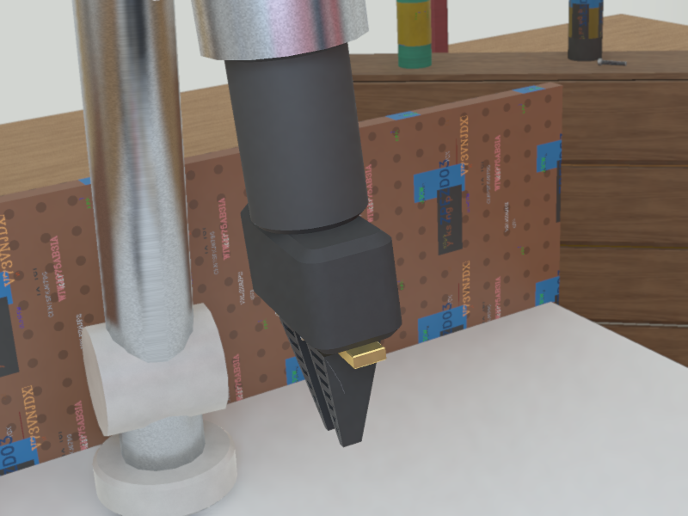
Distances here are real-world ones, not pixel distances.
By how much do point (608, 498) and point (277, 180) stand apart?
60.8cm

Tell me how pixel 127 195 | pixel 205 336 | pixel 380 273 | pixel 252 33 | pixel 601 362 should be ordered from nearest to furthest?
pixel 252 33
pixel 380 273
pixel 127 195
pixel 205 336
pixel 601 362

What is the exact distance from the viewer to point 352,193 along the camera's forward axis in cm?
51.5

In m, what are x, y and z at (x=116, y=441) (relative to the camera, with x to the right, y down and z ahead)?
(-0.202, 0.163, 1.067)

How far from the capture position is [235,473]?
1.051 meters

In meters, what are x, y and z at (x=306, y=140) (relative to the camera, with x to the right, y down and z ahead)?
(-0.016, -0.049, 0.497)

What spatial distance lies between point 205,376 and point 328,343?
50.1 centimetres

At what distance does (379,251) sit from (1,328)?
0.634 meters

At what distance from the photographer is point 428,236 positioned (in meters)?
1.267

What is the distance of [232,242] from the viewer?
1.144 m

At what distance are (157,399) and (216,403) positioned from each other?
0.055m

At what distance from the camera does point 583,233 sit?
2.110 m

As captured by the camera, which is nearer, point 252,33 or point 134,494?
point 252,33

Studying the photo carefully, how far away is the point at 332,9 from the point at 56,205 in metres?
0.617

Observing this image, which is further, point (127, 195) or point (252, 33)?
point (127, 195)

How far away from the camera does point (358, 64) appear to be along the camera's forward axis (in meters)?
2.174

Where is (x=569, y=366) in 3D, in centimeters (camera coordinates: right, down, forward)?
(23.2, 11.2, 123.5)

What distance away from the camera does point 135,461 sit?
102.0 centimetres

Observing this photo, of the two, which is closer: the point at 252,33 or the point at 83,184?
the point at 252,33

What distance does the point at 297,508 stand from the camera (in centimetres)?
101.6

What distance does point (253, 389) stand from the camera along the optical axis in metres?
1.206

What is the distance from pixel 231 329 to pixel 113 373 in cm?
22.3

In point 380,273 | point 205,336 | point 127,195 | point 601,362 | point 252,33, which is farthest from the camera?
point 601,362
